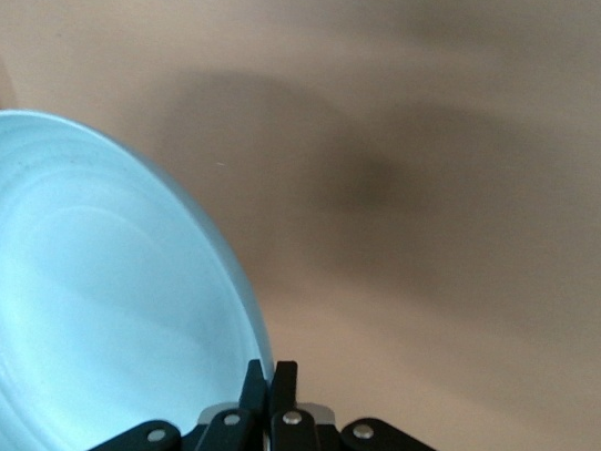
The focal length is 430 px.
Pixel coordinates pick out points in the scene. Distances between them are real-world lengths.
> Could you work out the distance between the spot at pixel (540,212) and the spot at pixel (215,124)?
223mm
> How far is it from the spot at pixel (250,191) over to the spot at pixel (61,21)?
210mm
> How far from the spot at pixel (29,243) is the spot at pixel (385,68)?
206mm
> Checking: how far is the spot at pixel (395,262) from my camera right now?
296mm
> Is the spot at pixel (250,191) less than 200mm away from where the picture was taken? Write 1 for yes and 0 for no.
0
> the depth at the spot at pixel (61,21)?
346mm
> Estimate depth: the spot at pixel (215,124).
318mm
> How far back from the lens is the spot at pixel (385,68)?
245mm
